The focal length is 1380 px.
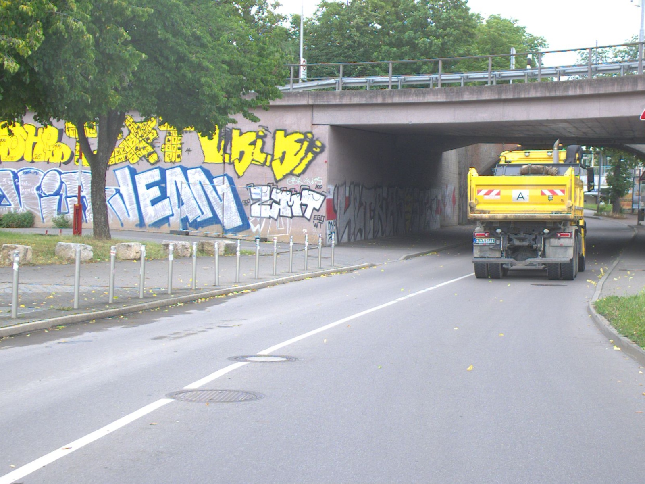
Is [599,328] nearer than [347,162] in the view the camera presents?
Yes

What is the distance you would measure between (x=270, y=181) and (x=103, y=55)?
2279 cm

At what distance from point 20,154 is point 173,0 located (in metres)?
22.1

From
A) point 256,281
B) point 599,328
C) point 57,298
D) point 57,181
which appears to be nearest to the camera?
point 599,328

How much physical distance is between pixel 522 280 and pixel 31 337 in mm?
18263

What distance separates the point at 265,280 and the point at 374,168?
26591 millimetres

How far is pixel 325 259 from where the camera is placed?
136 ft

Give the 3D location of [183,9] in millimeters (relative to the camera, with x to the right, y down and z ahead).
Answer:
(-3606, -5978, 35824)

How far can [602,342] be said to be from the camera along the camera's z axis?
1805cm

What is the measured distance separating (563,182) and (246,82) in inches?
394

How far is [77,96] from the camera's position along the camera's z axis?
3006cm

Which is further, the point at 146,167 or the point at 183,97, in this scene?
the point at 146,167

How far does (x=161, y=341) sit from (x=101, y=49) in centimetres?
1369

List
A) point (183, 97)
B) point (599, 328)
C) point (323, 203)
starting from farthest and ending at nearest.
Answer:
point (323, 203) > point (183, 97) > point (599, 328)

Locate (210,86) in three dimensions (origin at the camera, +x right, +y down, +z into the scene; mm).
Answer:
(-2953, -4091, 36521)

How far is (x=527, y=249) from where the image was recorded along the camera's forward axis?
3420 cm

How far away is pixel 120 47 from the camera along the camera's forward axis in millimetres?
31571

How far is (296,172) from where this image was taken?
51429mm

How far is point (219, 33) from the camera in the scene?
38112 mm

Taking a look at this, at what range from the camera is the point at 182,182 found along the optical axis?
5346 centimetres

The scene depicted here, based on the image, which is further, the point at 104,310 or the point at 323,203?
the point at 323,203

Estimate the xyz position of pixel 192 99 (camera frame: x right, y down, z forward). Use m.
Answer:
(-3.66, -3.97, 38.95)

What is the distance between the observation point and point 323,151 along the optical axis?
1999 inches
